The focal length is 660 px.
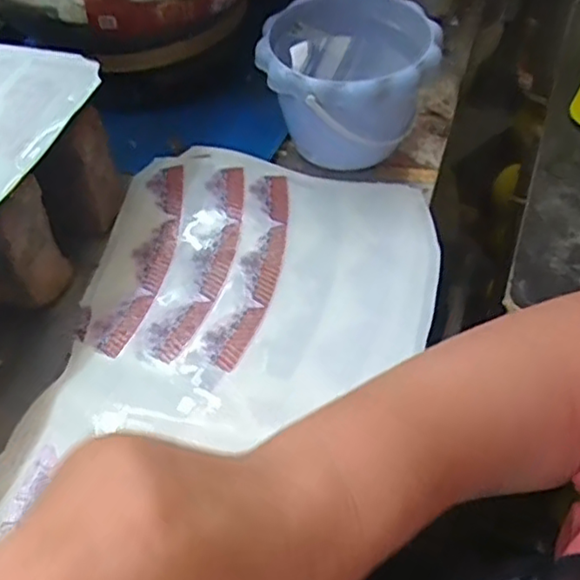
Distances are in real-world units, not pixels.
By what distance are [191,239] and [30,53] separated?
19.6 centimetres

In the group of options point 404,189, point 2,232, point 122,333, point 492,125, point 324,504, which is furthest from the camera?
point 492,125

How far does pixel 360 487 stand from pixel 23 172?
1.140 ft

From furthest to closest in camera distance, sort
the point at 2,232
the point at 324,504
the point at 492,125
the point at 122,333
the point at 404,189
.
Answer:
the point at 492,125
the point at 404,189
the point at 122,333
the point at 2,232
the point at 324,504

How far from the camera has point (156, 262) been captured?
0.567 meters

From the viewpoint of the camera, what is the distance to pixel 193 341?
0.514 metres

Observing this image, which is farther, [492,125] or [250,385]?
[492,125]

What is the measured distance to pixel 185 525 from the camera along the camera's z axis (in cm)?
16.5

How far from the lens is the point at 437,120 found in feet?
2.196

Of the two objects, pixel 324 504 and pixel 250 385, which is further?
pixel 250 385

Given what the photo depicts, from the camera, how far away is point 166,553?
15.8 centimetres

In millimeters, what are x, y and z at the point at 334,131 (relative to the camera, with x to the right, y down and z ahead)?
(38, -134, 561)

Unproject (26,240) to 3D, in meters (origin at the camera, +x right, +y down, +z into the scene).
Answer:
(-0.193, -0.036, 0.484)

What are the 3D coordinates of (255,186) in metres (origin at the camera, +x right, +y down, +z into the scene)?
(-0.032, -0.094, 0.602)

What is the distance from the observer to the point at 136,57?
0.613 meters

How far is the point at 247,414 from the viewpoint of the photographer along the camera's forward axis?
469 mm

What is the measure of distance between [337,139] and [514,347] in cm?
32.3

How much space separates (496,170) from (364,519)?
119.0 cm

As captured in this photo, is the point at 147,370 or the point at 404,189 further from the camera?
the point at 404,189

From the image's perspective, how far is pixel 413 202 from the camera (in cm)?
60.3

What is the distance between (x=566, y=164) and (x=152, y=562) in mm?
709

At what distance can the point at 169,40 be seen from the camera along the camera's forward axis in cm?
58.6

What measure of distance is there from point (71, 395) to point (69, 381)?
13mm
